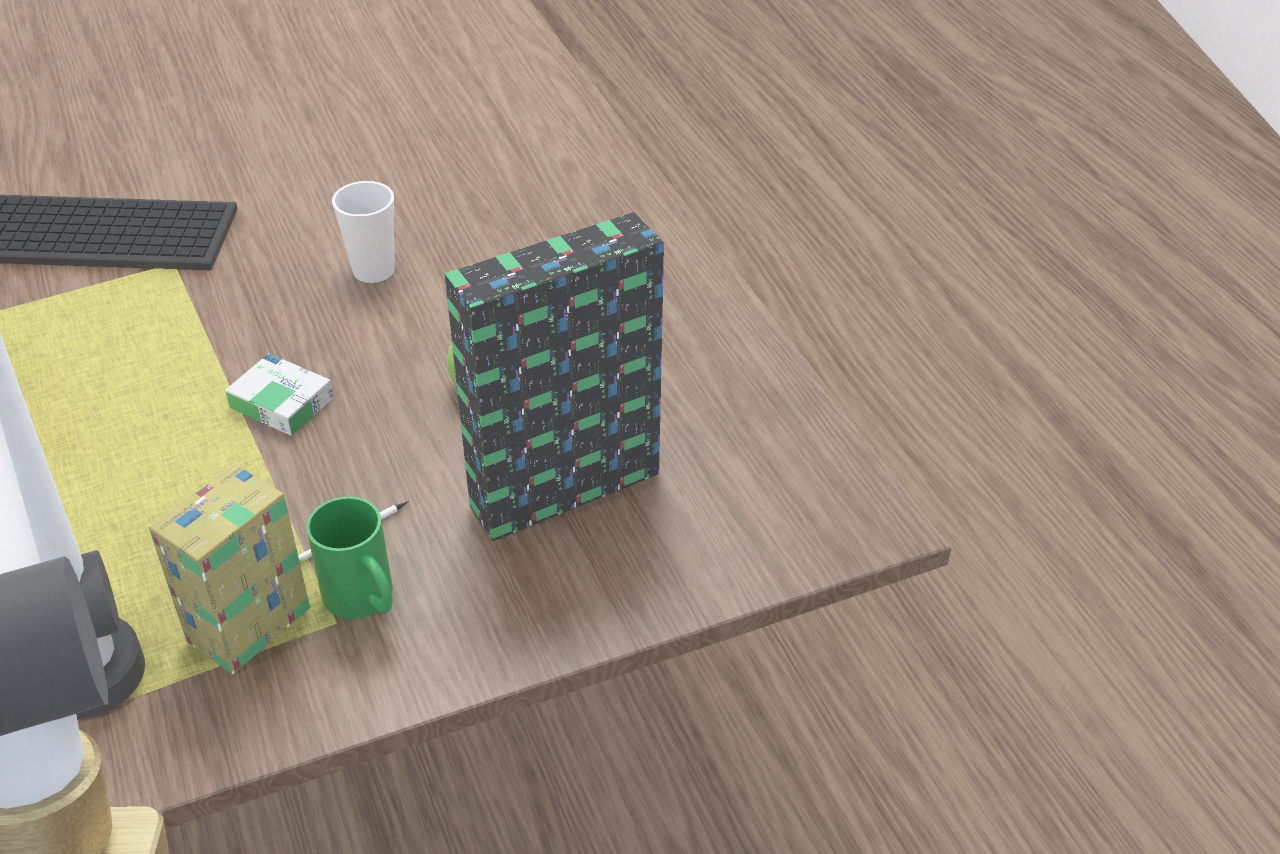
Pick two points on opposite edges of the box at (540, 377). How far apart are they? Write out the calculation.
Physical size ≈ 20.4 cm
Opposite edges: (457, 387), (660, 365)
Size in the image = √((660 - 457)² + (387 - 365)²) = 204 px
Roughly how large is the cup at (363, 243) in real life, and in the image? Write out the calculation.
Physical size ≈ 12.0 cm
Opposite edges: (363, 181), (363, 281)
Size in the image = 281 - 181 = 100 px
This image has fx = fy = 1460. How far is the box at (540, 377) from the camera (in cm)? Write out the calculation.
Distance = focal length × physical size / size in the image = 1460 × 20.4 / 204 = 146.0 cm
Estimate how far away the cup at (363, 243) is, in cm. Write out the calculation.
Distance = focal length × physical size / size in the image = 1460 × 12.0 / 100 = 175.2 cm
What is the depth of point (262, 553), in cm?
131.0
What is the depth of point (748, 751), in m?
2.188
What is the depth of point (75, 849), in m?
0.729
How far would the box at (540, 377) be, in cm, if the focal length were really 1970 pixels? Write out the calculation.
Distance = focal length × physical size / size in the image = 1970 × 20.4 / 204 = 197.0 cm
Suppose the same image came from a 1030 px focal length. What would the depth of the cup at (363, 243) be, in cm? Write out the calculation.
Distance = focal length × physical size / size in the image = 1030 × 12.0 / 100 = 123.6 cm
